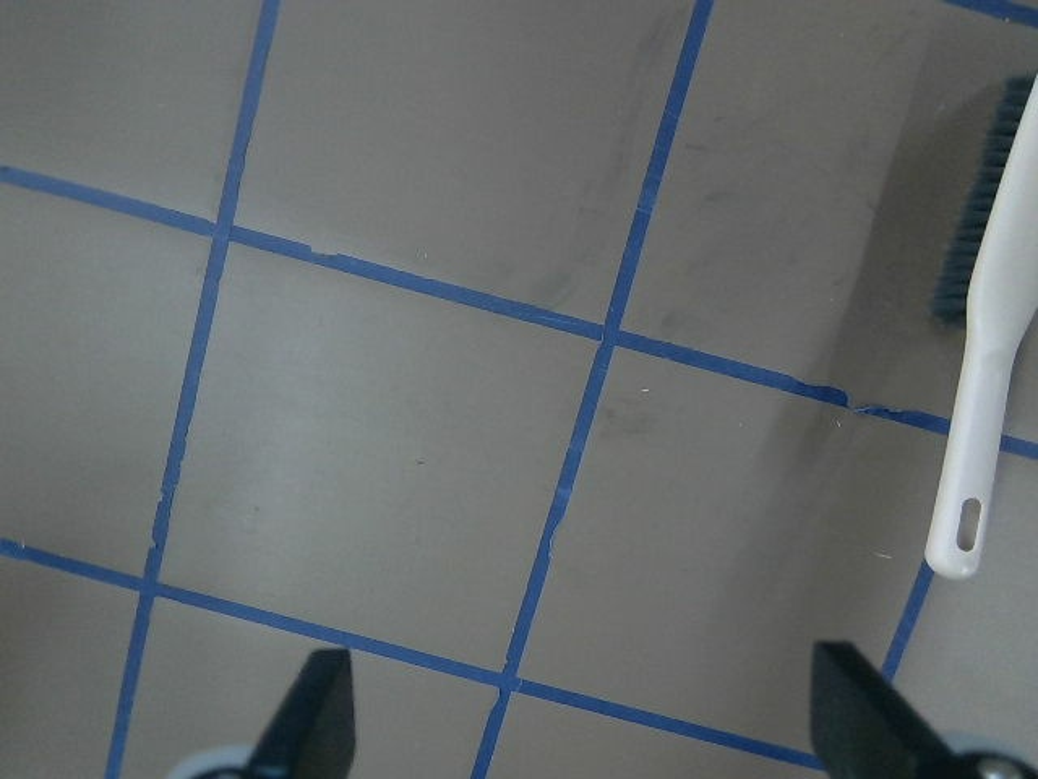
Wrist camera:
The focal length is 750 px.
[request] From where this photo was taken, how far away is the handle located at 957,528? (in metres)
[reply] Close to 0.390 m.
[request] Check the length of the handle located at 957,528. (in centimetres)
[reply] It's 12.2 cm long.
